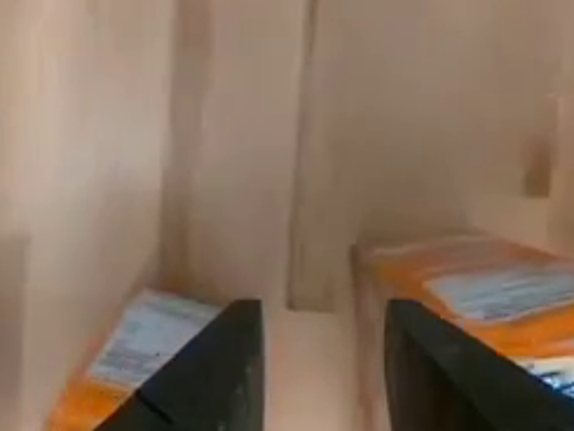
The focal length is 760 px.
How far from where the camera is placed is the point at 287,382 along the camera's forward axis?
0.262m

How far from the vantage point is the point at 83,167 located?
0.252 meters

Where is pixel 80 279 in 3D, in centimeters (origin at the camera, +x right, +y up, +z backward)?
(-6.9, -2.2, -25.5)

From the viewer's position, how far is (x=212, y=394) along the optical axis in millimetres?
75

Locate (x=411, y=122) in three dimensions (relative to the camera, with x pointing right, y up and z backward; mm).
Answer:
(42, 31, -258)

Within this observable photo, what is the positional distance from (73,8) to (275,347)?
131 millimetres

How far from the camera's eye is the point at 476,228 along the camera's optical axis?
262 mm

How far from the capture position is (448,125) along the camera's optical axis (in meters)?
0.259

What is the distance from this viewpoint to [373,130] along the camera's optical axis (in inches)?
10.13

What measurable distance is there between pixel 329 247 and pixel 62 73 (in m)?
0.106

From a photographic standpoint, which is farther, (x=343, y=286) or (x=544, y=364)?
(x=343, y=286)

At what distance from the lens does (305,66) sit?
25.4cm

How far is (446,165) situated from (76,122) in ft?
0.409

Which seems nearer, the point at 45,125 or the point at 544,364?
the point at 544,364

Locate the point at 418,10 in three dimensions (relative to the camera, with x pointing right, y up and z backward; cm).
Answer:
(4.4, 6.8, -25.5)

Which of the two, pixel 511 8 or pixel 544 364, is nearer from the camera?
pixel 544 364

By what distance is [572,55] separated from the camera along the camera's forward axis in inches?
10.22

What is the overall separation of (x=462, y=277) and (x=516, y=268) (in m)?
0.013

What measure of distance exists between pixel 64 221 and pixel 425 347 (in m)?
0.188

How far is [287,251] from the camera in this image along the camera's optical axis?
0.849 feet

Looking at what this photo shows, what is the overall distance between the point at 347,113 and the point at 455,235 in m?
0.054
